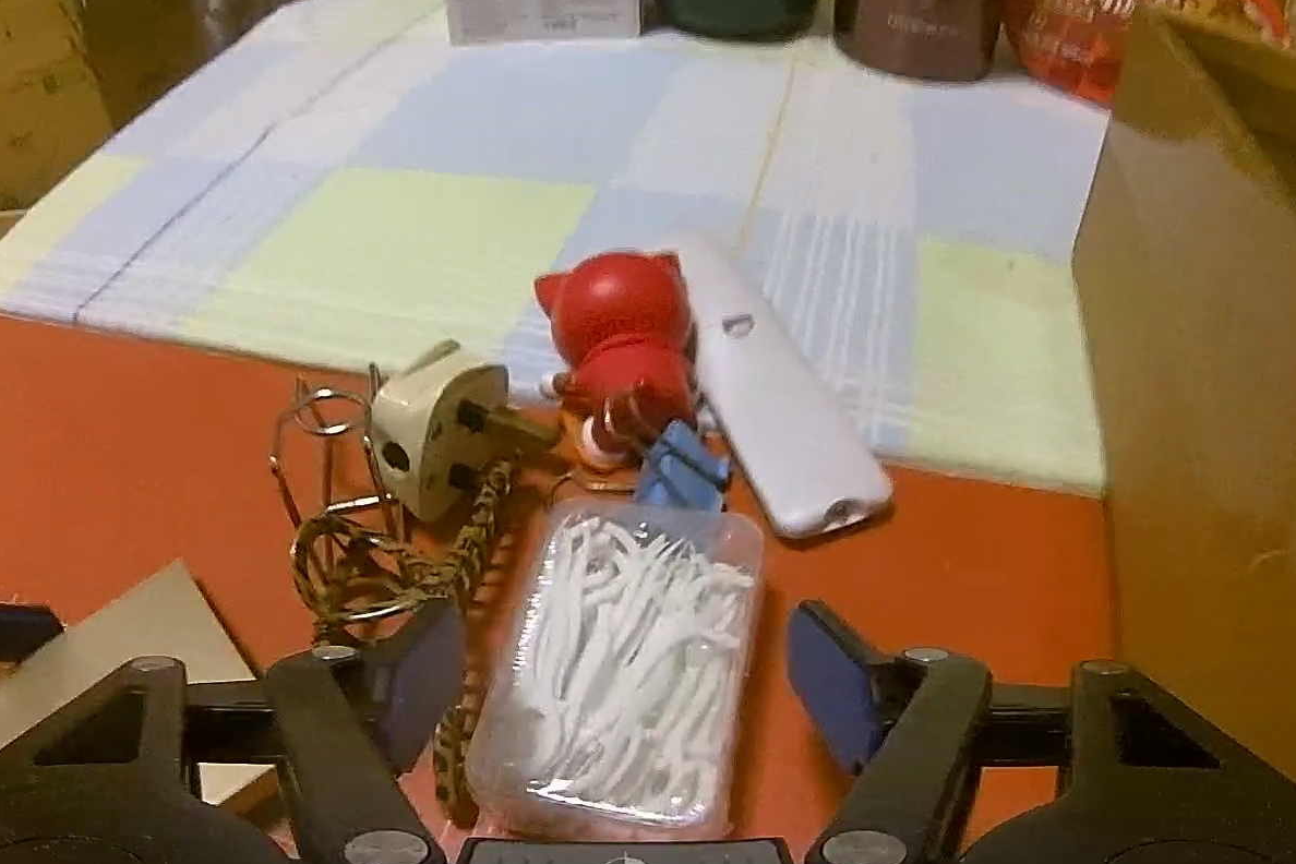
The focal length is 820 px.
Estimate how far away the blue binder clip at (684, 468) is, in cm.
24.8
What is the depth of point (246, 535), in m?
0.244
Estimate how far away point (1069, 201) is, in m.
0.362
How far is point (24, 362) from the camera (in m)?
0.312
